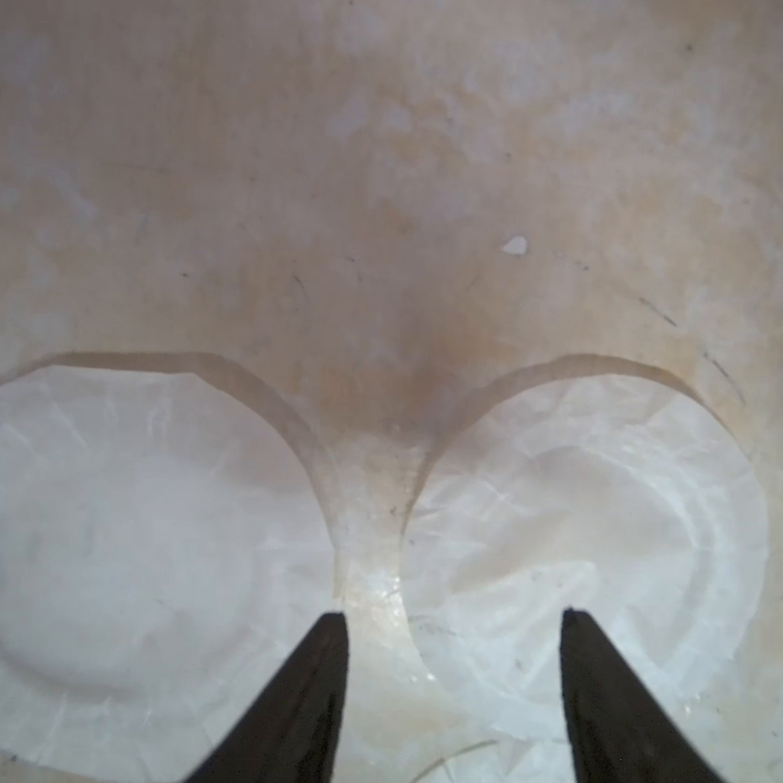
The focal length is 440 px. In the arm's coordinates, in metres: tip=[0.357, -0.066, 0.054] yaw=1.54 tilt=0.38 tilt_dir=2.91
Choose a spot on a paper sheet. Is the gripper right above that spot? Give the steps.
Paper sheet: at (121, 558)
Spot straight below the gripper: (441, 543)
Offset right in the image ≈ -0.096 m
Offset up in the image ≈ 0.000 m
Image right, in the arm's axes = (cos(yaw), sin(yaw)) = (cos(1.54), sin(1.54)) = (0.031, 1.000)
Image up, in the arm's axes = (-sin(yaw), cos(yaw)) = (-1.000, 0.031)
Move = offset right · image right + offset up · image up = -0.096 · (0.031, 1.000) + 0.000 · (-1.000, 0.031) = (-0.003, -0.096) m
New position = tip + move = (0.357, -0.066) + (-0.003, -0.096) = (0.354, -0.162) m
Distance to move = √((-0.003)² + (-0.096)²) = 0.096 m
Lined up (within 0.02 m)? 0.096 ≥ 0.02, so no
